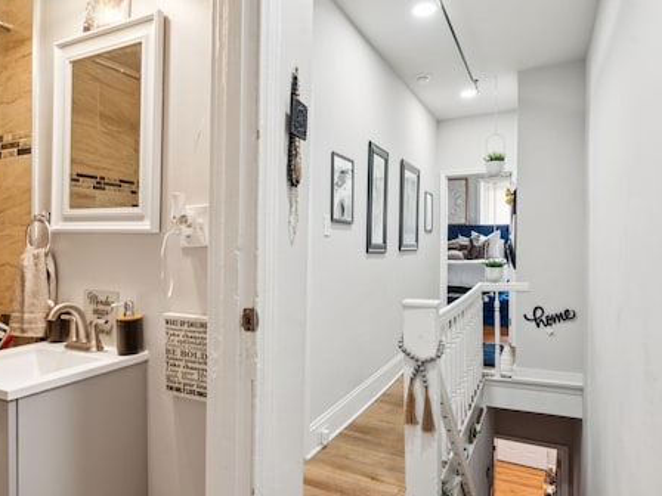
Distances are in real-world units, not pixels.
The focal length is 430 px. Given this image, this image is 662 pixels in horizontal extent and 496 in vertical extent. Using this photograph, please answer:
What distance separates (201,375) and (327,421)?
1458mm

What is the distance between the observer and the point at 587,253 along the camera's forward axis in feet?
10.6

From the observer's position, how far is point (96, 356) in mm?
1506

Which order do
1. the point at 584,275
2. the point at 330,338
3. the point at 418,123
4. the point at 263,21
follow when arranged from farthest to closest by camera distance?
the point at 418,123 > the point at 584,275 > the point at 330,338 > the point at 263,21

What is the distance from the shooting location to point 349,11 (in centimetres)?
292

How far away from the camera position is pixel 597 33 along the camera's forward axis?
278 centimetres

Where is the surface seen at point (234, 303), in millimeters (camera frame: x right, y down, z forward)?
(-238, 137, 1060)

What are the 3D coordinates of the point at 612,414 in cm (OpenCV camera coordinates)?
(135, 80, 203)

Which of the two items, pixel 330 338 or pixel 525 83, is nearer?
pixel 330 338

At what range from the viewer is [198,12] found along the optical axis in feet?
4.73

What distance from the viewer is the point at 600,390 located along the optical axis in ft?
8.01

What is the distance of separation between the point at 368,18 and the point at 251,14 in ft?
7.41

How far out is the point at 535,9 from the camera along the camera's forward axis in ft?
9.50

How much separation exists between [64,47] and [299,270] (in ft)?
4.49

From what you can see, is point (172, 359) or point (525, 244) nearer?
point (172, 359)

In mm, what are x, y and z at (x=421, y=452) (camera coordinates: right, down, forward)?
(408, 918, 1907)

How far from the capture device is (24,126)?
180 cm

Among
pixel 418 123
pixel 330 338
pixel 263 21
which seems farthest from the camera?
pixel 418 123

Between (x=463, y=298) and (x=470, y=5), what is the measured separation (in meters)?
1.94

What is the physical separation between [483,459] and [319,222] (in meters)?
2.87

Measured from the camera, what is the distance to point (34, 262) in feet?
5.43

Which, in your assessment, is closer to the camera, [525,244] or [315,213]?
[315,213]

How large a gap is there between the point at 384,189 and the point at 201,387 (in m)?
2.55
